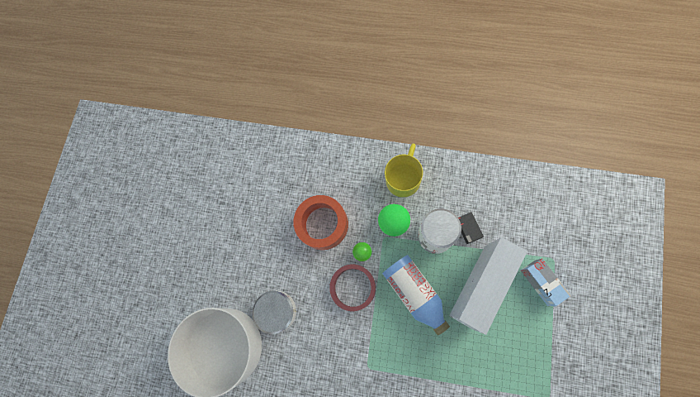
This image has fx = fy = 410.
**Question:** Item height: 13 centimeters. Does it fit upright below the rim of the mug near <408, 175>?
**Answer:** No.

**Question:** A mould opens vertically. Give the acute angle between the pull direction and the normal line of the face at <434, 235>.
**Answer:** Around 0°.

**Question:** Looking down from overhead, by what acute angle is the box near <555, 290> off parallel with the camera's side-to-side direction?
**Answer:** Around 57°.

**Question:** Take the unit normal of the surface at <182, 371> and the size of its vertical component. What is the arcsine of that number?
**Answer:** Around 2°.

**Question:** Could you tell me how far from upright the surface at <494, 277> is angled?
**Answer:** Around 90°.

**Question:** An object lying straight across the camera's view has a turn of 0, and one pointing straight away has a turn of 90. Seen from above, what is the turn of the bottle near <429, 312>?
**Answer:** Around 55°.

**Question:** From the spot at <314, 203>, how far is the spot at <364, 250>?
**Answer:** Around 14 centimeters.

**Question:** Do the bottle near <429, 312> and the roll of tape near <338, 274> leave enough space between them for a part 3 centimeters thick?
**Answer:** No.

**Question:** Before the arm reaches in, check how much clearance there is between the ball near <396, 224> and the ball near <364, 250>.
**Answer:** Around 4 centimeters.

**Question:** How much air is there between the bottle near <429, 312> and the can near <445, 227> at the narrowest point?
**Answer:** Around 4 centimeters.

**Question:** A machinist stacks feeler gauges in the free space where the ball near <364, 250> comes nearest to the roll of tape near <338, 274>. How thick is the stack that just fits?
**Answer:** Around 1 centimeter.

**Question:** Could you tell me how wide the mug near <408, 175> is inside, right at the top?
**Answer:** Around 8 centimeters.

